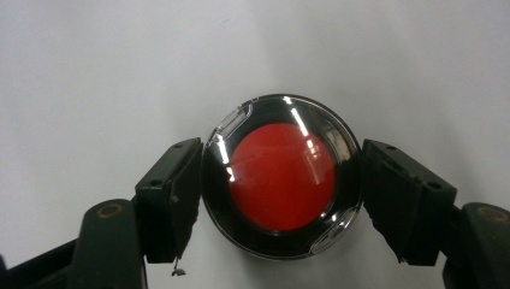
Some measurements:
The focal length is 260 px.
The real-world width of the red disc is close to 34 millimeters.
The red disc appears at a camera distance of 85 millimeters.
